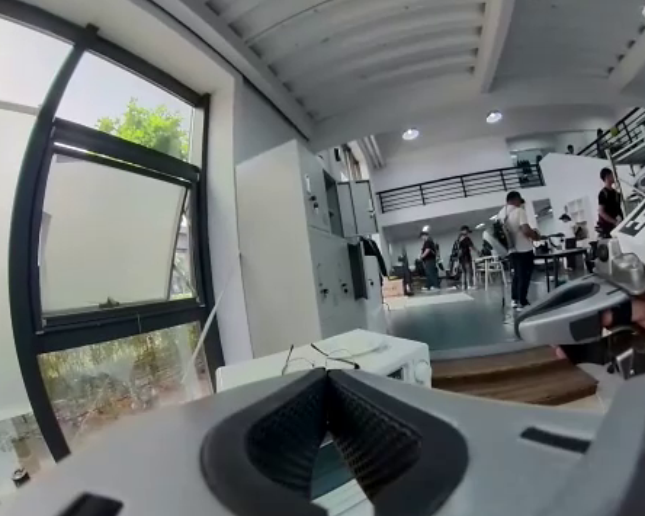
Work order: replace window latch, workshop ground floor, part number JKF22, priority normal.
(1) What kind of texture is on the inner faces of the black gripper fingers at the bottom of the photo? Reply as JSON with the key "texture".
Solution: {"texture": "ridged"}
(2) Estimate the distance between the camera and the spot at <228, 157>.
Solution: Around 1.181 m
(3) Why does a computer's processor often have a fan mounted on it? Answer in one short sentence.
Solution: The fan carries heat away so the processor doesn't overheat.
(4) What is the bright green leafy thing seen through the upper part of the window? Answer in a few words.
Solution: A tree
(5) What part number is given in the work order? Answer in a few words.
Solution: Part number JKF22
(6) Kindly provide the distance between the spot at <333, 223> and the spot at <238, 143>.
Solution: Around 0.800 m
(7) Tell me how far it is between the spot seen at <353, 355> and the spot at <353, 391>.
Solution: Around 0.378 m
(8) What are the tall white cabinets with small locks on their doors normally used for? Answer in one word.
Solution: Storage
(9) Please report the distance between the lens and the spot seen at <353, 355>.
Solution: Around 0.425 m
